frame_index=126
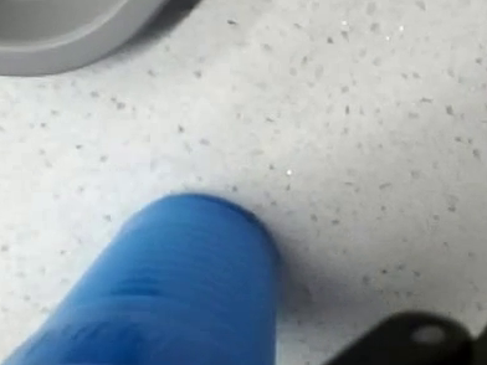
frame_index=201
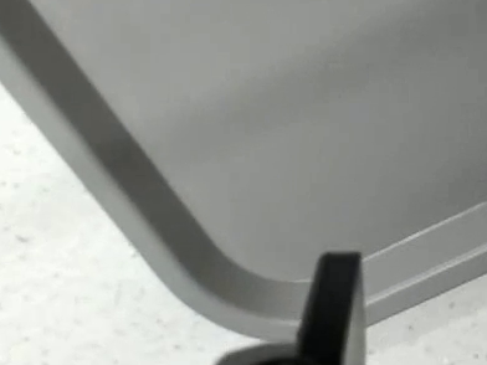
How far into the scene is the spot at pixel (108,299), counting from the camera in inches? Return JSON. {"answer_in": 15.3}
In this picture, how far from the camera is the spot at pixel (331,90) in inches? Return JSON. {"answer_in": 13.0}
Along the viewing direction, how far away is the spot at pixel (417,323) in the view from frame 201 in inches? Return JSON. {"answer_in": 14.4}
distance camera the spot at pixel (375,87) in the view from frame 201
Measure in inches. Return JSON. {"answer_in": 12.8}
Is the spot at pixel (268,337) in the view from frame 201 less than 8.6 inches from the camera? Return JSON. {"answer": false}
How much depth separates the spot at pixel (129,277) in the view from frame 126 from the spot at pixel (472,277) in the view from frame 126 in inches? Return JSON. {"answer_in": 2.0}
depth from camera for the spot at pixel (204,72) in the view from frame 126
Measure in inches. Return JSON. {"answer_in": 11.8}
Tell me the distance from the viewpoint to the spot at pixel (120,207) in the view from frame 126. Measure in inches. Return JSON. {"answer_in": 12.9}
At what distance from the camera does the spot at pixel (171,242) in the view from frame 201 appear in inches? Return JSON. {"answer_in": 14.4}
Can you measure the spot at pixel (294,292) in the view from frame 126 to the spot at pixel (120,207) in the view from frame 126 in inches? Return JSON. {"answer_in": 2.6}
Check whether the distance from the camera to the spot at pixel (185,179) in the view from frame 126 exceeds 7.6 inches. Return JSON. {"answer": true}
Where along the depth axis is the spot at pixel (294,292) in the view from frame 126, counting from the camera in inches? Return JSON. {"answer_in": 13.1}
